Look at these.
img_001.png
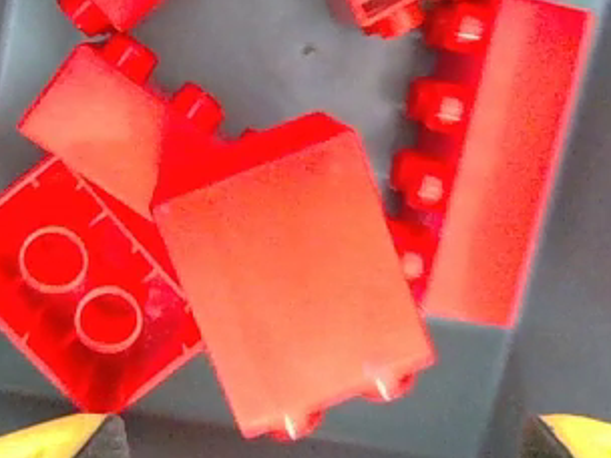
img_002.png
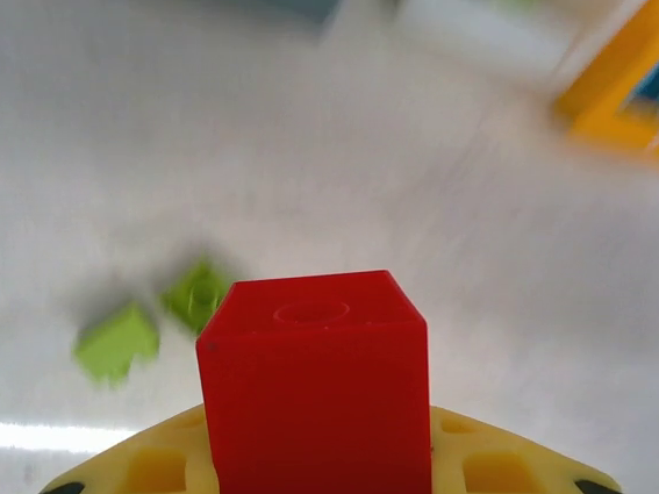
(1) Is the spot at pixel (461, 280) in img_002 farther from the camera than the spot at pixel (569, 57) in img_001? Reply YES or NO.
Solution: YES.
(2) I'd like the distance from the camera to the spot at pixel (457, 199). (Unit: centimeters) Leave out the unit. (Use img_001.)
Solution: 15.1
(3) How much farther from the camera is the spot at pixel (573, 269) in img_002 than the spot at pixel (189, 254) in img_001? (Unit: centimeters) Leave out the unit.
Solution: 21.8
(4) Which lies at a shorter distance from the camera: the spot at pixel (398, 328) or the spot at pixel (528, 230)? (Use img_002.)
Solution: spot at pixel (398, 328)
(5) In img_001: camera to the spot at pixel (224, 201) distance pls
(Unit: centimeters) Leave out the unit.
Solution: 11.2
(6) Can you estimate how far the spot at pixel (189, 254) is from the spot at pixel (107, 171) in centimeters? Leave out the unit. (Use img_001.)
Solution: 3.4
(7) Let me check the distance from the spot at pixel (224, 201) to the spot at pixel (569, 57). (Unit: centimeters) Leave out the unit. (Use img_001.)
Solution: 7.6
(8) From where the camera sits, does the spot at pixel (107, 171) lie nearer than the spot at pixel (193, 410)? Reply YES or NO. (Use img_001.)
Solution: YES.
